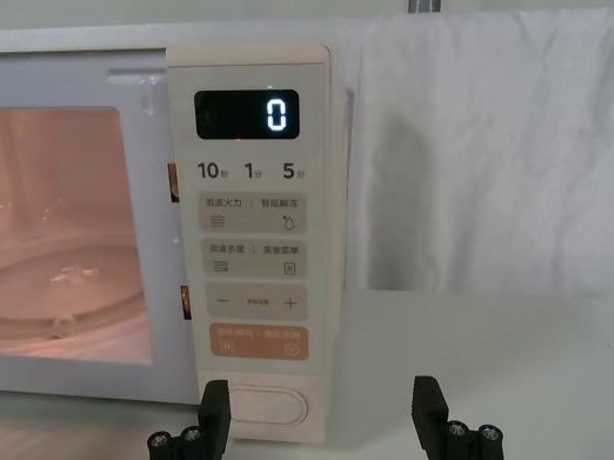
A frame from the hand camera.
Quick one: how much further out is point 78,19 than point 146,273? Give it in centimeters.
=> 45.4 cm
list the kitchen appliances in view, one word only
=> microwave
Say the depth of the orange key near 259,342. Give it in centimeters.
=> 27.3 cm
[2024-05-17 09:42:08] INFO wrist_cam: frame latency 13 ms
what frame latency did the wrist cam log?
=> 13 ms
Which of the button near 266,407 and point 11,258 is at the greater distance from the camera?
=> point 11,258
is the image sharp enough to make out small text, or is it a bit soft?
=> a bit soft
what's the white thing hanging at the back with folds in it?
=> a white cloth or curtain
